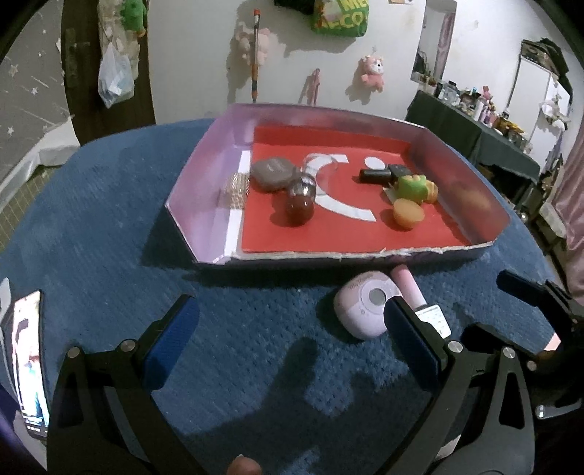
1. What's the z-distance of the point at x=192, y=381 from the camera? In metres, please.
0.113
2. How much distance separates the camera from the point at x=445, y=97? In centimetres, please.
107.0
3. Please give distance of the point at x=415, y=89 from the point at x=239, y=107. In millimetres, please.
1634
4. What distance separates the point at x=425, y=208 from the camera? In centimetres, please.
25.1
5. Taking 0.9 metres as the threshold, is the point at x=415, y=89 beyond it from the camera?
yes
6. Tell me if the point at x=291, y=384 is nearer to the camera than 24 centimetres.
yes
